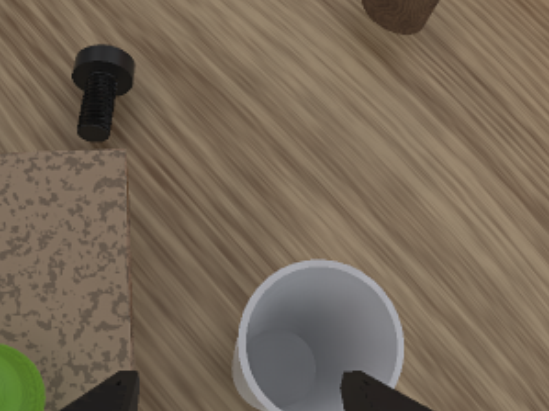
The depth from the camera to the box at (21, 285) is 21.3 centimeters.
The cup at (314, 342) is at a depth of 28.5 centimeters.
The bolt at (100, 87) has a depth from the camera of 30.3 centimeters.
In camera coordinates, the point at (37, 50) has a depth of 33.6 centimeters.
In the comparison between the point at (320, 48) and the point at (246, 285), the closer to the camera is the point at (246, 285).
